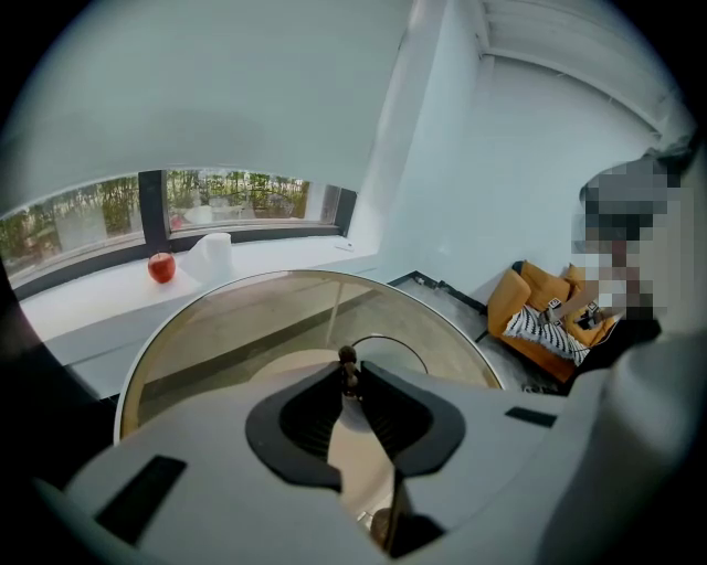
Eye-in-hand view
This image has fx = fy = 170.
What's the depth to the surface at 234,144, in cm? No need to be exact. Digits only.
34
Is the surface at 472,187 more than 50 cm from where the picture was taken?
Yep.
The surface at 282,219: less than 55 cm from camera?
Nope.
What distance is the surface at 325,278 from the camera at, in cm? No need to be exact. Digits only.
44
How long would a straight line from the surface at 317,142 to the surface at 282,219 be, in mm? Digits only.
464
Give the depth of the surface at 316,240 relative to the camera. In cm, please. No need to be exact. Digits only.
83
